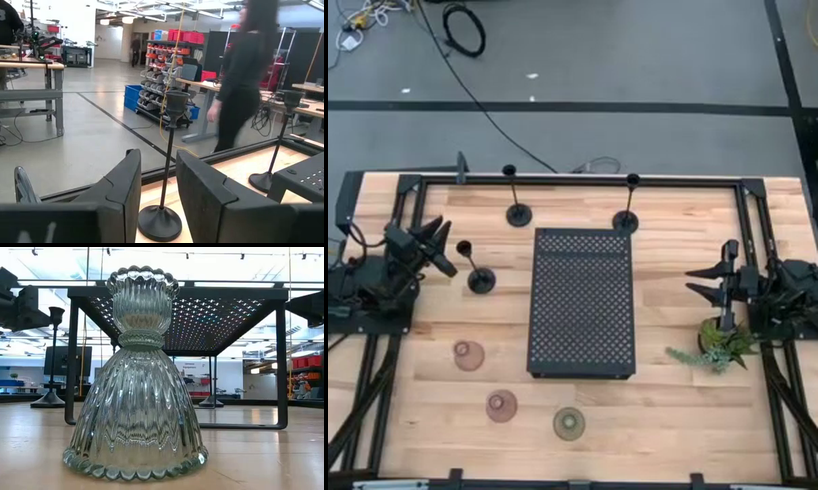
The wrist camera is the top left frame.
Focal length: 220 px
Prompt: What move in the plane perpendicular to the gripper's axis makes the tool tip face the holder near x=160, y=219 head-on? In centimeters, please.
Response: Right 2.0 centimeters, then down 19.9 centimeters.

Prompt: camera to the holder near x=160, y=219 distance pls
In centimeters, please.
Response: 33.7 centimeters.

